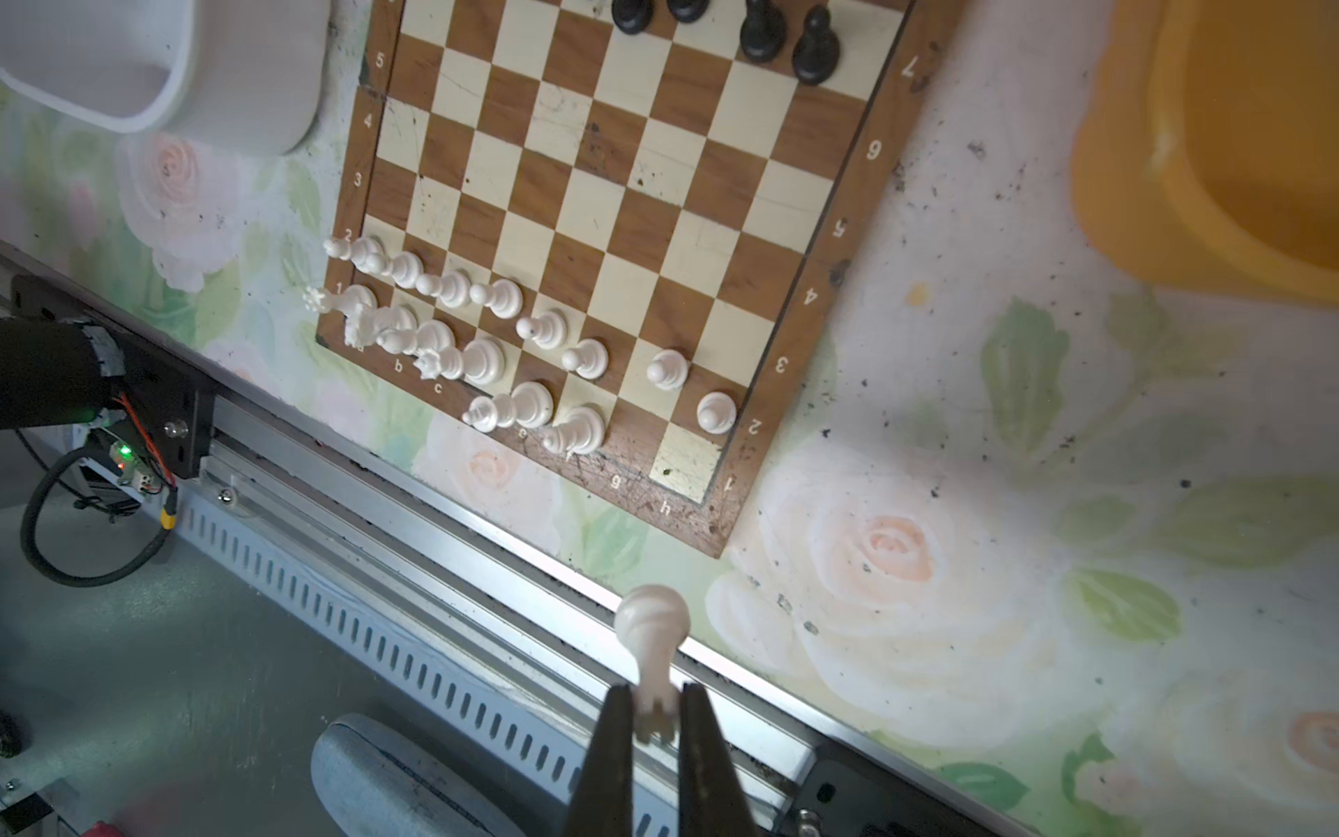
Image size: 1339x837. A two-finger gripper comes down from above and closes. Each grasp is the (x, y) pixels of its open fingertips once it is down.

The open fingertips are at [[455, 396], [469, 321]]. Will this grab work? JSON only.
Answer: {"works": true}

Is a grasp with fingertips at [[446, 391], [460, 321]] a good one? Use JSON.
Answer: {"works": true}

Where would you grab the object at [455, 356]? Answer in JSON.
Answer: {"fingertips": [[450, 400], [464, 315]]}

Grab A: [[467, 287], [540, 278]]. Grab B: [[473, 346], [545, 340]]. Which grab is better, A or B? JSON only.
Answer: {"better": "A", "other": "misses"}

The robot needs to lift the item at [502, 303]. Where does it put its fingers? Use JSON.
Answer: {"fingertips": [[494, 345], [516, 250]]}

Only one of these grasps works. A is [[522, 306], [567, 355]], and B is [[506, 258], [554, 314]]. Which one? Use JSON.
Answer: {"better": "A", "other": "finger_hits_object"}

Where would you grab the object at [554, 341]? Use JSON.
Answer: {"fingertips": [[524, 297], [571, 355]]}

